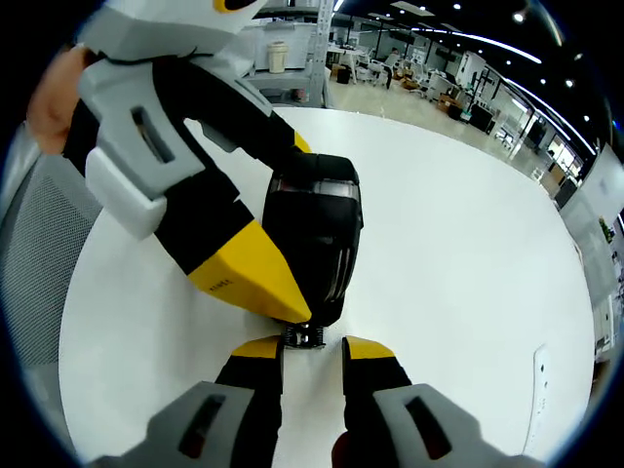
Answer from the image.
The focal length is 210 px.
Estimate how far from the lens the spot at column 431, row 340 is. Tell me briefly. Measured from the camera, the spot at column 431, row 340 is 12.7 cm away.
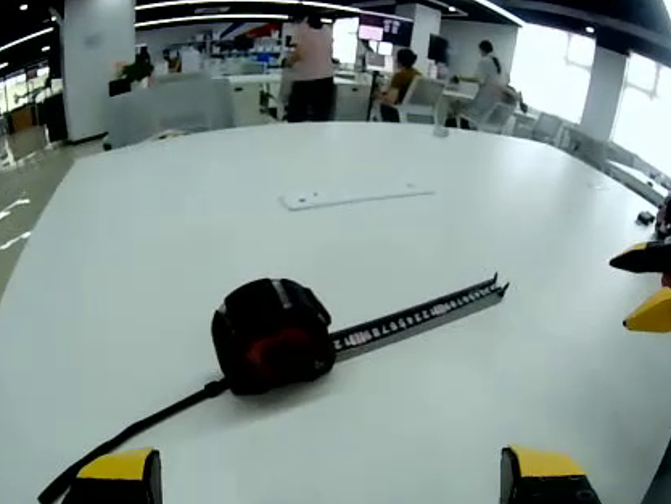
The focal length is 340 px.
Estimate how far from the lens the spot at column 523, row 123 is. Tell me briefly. Measured from the camera, the spot at column 523, row 123 is 454.7 cm away.
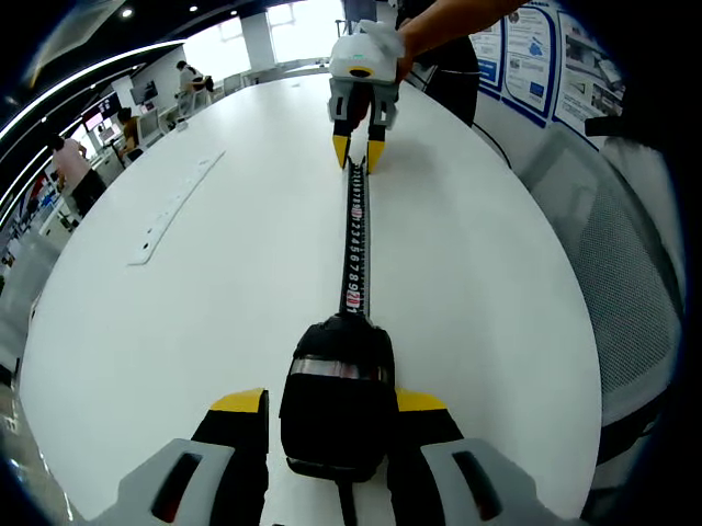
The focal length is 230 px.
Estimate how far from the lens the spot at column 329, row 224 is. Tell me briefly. Measured from the camera, the spot at column 329, row 224 is 23.9 cm away.
